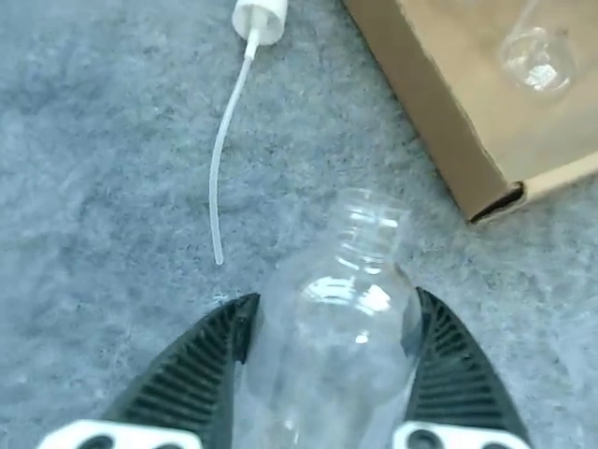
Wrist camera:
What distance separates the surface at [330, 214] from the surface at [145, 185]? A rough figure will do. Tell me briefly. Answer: Around 8 centimeters.
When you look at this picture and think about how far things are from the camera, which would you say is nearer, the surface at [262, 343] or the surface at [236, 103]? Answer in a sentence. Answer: The surface at [262, 343] is the nearer one.
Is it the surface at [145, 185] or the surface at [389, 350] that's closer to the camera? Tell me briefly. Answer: Should be the surface at [389, 350].
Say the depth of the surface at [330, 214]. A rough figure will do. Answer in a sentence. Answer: Its depth is about 18 centimeters.
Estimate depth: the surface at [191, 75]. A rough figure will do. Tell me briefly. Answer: 19 centimeters from the camera.
